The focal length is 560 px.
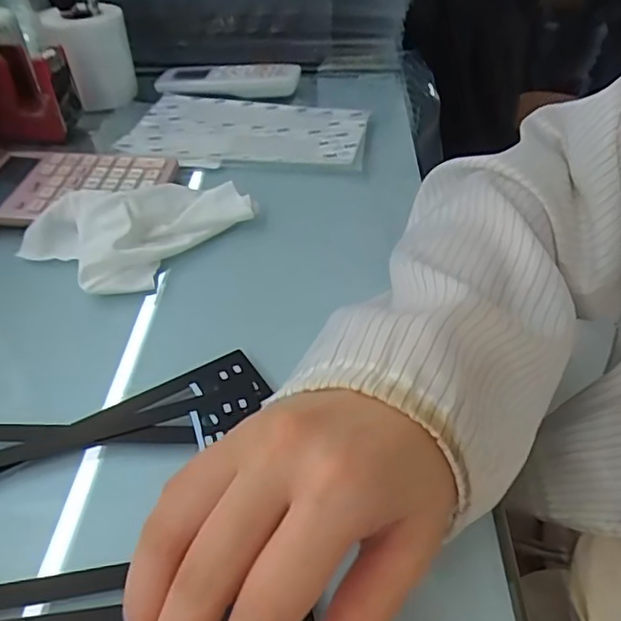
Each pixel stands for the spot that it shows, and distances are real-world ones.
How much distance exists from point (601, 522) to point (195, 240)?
31.6 cm

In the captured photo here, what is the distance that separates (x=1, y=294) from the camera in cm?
42.2

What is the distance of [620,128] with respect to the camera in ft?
0.94

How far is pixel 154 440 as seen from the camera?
29.4 cm

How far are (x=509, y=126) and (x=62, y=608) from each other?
111.3 cm

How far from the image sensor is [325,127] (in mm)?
560

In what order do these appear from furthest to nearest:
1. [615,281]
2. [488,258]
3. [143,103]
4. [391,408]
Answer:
[143,103] → [615,281] → [488,258] → [391,408]

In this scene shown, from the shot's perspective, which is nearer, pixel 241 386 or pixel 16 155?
pixel 241 386

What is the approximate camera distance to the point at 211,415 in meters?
0.30

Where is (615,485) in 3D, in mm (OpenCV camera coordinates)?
(157, 90, 290)

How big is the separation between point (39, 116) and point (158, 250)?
0.850 feet

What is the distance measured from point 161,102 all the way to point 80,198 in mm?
227

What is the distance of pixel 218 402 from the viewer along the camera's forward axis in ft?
1.01

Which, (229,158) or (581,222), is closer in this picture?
(581,222)

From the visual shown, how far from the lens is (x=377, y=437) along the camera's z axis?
0.18m

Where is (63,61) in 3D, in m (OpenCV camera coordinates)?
(-0.237, -0.239, 0.541)

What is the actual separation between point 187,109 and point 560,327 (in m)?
0.49

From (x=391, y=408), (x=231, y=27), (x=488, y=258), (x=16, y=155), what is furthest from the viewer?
(x=231, y=27)

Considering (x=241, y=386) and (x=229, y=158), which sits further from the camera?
(x=229, y=158)

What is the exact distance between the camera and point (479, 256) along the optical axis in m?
0.28

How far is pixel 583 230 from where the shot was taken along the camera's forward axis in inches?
12.53

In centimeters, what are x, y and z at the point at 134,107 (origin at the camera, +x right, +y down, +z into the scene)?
(-19.5, -22.4, 62.3)

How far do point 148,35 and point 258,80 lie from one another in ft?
0.53
